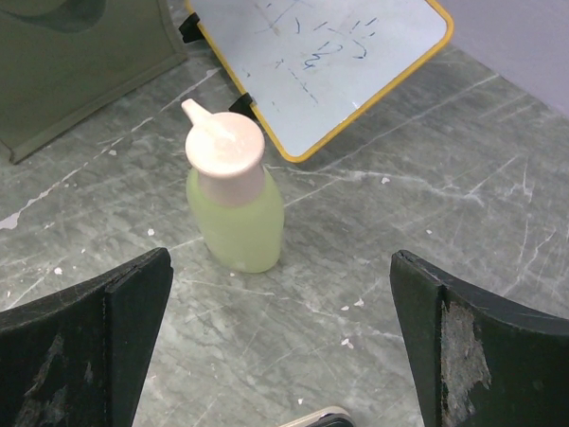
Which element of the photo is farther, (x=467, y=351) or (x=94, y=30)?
(x=94, y=30)

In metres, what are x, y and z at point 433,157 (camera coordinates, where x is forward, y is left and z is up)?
(0.449, -0.182, 0.068)

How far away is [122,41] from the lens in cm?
42.7

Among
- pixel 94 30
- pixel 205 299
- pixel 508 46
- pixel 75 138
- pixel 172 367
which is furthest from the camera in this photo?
pixel 508 46

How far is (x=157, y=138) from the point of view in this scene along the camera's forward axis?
442 millimetres

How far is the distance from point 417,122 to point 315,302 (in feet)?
0.874

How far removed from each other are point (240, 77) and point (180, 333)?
296mm

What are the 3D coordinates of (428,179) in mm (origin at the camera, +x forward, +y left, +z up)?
(436, -171, 40)

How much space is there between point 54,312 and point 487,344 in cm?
9.3

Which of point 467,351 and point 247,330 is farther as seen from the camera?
point 247,330

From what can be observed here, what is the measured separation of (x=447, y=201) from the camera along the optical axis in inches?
16.75

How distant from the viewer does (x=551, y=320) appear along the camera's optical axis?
77 millimetres

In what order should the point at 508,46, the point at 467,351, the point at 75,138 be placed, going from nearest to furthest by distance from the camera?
the point at 467,351 < the point at 75,138 < the point at 508,46

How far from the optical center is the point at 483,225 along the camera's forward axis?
41.4 cm

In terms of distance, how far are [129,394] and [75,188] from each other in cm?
36.1

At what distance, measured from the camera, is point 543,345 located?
6.0 centimetres

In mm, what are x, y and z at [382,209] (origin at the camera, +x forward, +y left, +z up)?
(417, -110, 4)

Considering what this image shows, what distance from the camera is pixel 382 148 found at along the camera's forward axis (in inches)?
17.75

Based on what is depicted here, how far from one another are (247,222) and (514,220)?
32.7 cm

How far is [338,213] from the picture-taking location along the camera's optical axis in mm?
413

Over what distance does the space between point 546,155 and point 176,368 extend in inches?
19.52

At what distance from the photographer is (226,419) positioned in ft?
1.074

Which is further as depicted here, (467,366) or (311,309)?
(311,309)
